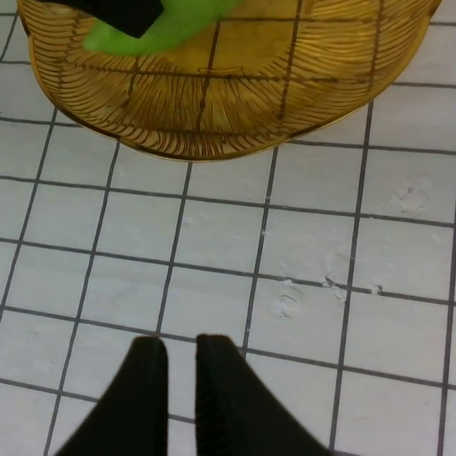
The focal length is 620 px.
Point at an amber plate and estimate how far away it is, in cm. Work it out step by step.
Position in the image: (307, 50)
Opposite edges: (40, 85), (420, 42)
Span in pixels = √((420 - 40)² + (85 - 42)²) = 382 px
True span ≈ 20.9 cm
Depth = focal length · true span / span in pixels = 620 · 20.9 / 382 = 33.9 cm
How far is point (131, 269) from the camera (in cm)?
35.6
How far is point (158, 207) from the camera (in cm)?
36.4
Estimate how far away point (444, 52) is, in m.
0.350
